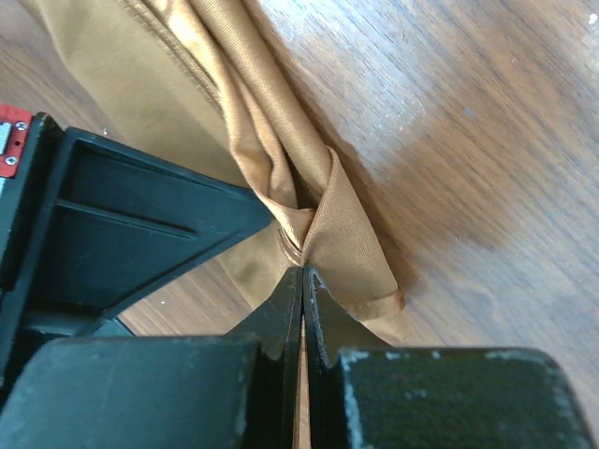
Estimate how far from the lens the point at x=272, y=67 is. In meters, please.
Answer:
0.143 meters
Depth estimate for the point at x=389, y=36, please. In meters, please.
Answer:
0.122 meters
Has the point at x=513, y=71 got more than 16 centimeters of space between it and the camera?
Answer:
no
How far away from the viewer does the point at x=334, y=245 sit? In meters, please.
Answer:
0.151 meters
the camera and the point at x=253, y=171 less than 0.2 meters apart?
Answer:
yes
